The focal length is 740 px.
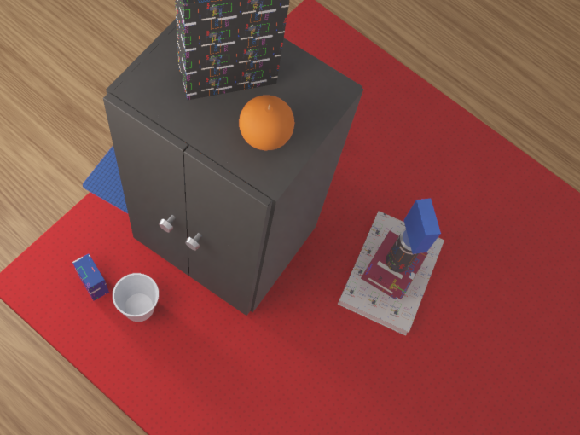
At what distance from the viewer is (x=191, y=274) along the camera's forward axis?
1.587 metres

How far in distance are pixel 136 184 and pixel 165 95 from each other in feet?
0.839

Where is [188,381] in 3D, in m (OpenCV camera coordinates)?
(-0.209, 0.336, 1.522)

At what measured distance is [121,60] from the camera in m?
2.583

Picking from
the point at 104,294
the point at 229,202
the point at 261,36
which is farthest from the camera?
the point at 104,294

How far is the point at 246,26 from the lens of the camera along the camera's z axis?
1016 millimetres

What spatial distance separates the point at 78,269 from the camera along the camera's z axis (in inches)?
59.39

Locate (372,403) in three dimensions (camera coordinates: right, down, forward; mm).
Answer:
(171, 386, 1544)

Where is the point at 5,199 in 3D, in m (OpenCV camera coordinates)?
(-0.892, -0.058, 2.327)

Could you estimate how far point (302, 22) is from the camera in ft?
6.327

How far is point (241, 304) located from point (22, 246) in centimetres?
102.4

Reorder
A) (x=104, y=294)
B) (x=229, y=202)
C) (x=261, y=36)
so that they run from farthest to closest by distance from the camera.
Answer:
1. (x=104, y=294)
2. (x=229, y=202)
3. (x=261, y=36)

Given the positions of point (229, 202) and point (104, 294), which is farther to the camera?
point (104, 294)

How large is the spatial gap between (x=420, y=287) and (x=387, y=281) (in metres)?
0.098

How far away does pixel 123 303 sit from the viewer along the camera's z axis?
61.21 inches

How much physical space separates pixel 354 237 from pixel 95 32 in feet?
4.680

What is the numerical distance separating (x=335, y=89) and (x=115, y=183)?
70.0 centimetres

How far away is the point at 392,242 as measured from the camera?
1616 mm

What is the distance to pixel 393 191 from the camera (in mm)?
1754

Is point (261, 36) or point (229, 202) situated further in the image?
point (229, 202)

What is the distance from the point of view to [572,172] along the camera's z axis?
2593mm

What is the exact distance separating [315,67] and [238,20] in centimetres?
22.2

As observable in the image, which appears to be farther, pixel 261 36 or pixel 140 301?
pixel 140 301
